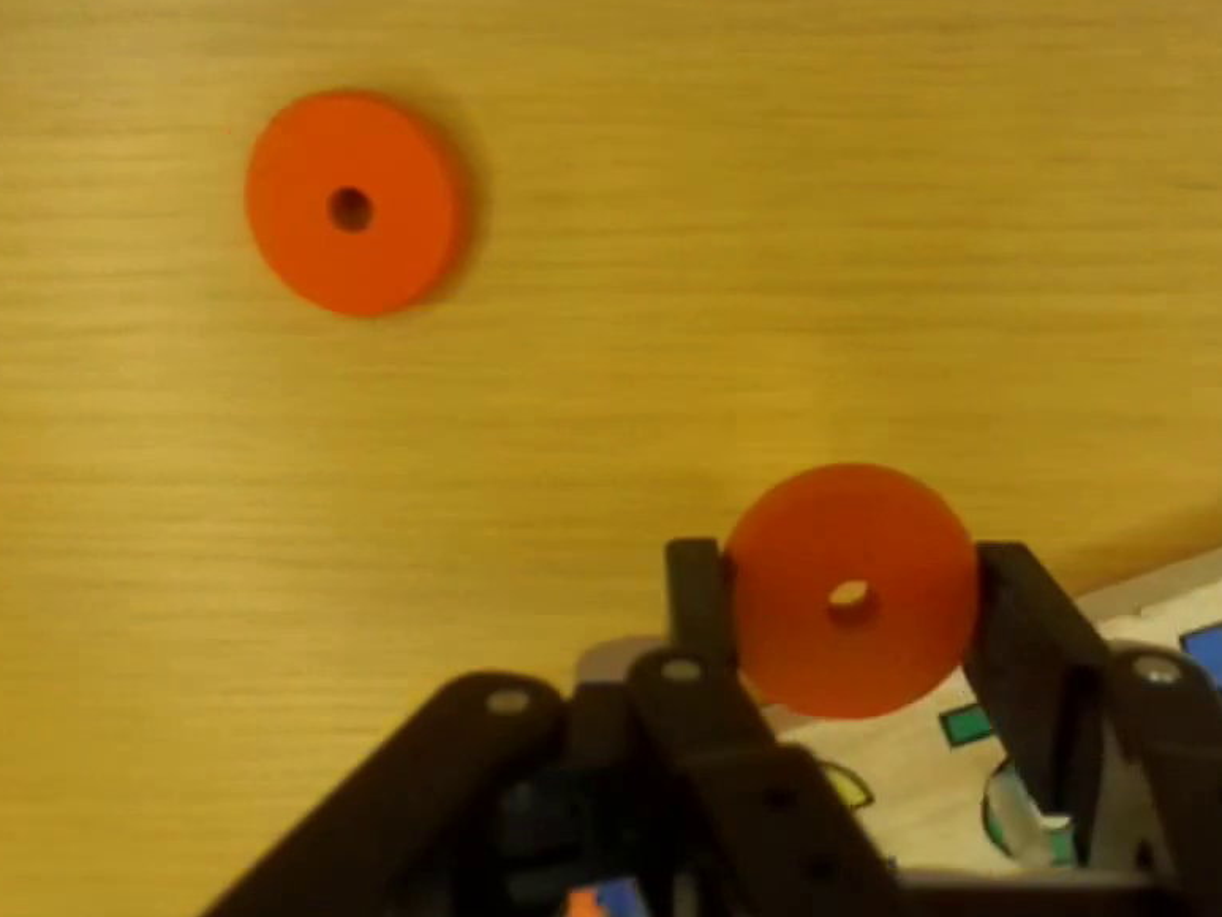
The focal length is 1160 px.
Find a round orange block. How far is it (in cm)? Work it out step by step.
Position in the image: (854, 524)
Edge pixels: (839, 463), (870, 717)
Size in the image = √((870 - 839)² + (717 - 463)²) = 256 px
Actual size ≈ 3.6 cm
Depth = focal length × actual size / size in the image = 1160 × 3.6 / 256 = 16.3 cm
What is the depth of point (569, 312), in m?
0.205
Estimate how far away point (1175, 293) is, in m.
0.198
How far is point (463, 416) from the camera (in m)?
0.212
